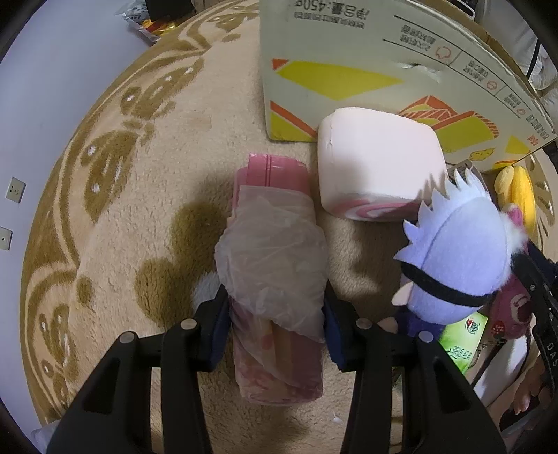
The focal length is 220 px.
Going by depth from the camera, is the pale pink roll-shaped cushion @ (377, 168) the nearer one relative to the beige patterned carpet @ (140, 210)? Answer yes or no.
Yes
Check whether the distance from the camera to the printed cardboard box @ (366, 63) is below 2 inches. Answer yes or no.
No
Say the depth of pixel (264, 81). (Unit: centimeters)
~8.5 centimeters
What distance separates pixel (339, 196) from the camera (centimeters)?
~9.5 centimeters
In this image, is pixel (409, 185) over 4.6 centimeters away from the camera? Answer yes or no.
Yes
